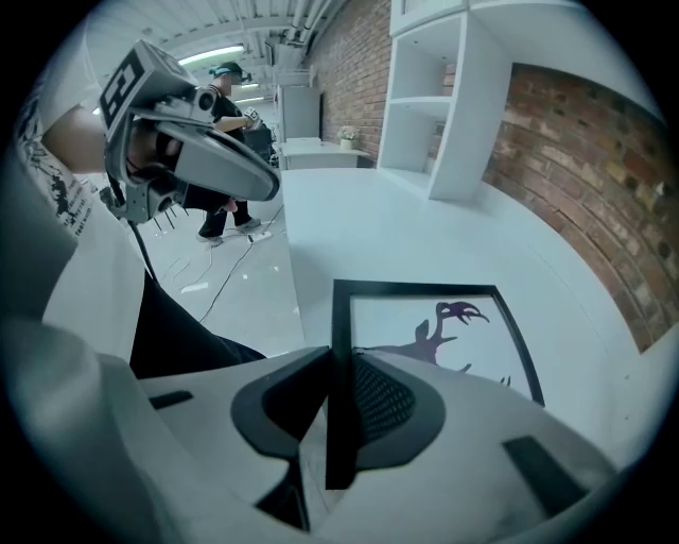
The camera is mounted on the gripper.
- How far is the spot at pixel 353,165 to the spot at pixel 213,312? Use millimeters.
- That's roughly 1452 millimeters.
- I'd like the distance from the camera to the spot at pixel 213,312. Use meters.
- Somewhere near 0.922 meters.
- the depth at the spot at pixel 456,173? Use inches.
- Approximately 13.3 inches.
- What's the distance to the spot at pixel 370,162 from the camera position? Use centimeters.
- About 108.8 centimeters from the camera.
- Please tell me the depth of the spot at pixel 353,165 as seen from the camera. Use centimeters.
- Estimated at 106.5 centimeters.
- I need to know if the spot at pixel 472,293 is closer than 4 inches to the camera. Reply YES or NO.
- NO
